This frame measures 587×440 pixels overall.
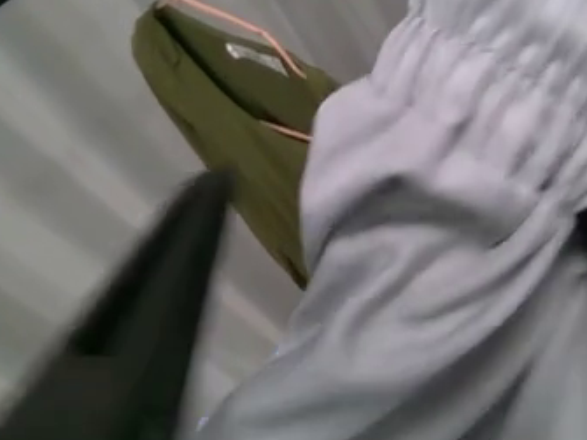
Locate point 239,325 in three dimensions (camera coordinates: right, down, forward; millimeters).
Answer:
(-127, 260, 1442)

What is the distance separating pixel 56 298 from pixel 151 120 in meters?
0.415

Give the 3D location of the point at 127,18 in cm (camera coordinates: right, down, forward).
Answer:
(-29.1, -35.8, 103.0)

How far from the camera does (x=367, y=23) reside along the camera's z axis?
121.3cm

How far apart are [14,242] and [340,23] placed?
2.537ft

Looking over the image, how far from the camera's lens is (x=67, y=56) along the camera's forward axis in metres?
1.025

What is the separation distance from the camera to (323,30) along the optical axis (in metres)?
1.182

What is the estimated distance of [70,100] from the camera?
1.056 metres

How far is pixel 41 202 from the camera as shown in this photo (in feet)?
3.642

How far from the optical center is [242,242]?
135.8 centimetres

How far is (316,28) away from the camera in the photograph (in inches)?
46.20

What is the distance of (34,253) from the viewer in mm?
1150

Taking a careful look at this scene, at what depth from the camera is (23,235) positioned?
112.2 centimetres

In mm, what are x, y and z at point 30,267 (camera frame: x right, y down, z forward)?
(-501, 90, 1161)
